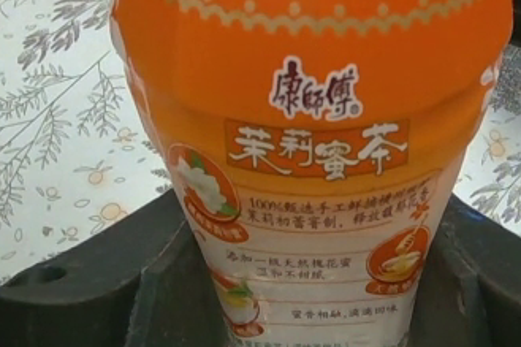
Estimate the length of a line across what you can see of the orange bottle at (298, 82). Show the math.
Actual size ~ 4.8 cm
Endpoints: (129, 82), (494, 82)
Size in the image = 494 - 129 = 365 px
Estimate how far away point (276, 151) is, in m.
0.07
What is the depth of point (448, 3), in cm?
7.0
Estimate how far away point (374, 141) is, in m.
0.07
